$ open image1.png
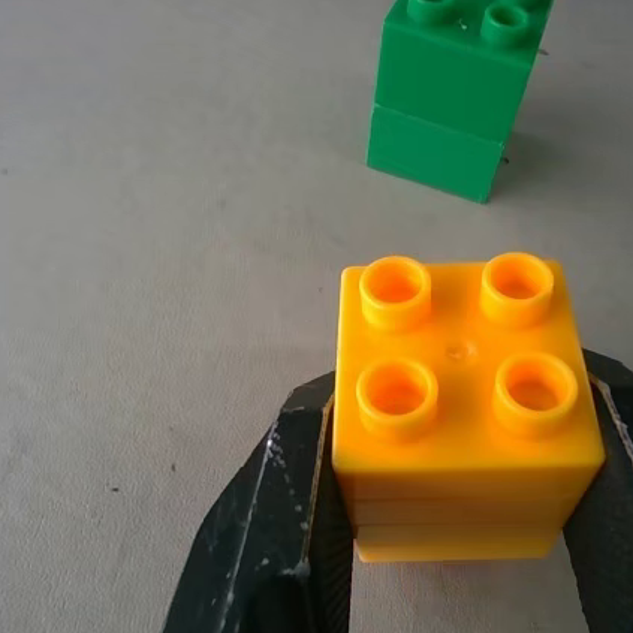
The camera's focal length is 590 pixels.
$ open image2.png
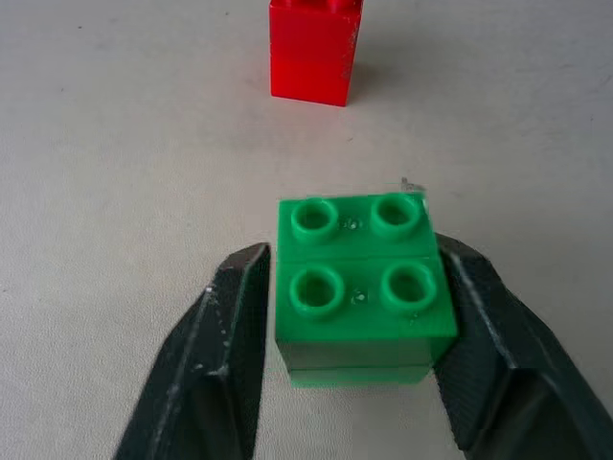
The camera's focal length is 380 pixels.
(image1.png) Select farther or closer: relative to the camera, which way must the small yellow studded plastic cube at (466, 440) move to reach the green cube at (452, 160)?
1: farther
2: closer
1
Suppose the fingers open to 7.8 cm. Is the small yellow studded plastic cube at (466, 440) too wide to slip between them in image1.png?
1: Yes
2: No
2
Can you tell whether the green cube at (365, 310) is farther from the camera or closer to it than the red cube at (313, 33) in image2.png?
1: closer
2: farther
1
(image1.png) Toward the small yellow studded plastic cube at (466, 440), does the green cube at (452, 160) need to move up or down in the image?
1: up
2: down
2
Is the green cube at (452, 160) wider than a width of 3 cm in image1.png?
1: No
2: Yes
1
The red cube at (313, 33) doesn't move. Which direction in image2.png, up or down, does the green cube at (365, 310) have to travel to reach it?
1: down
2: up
2
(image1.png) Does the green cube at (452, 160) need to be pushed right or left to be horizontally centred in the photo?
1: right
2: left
2
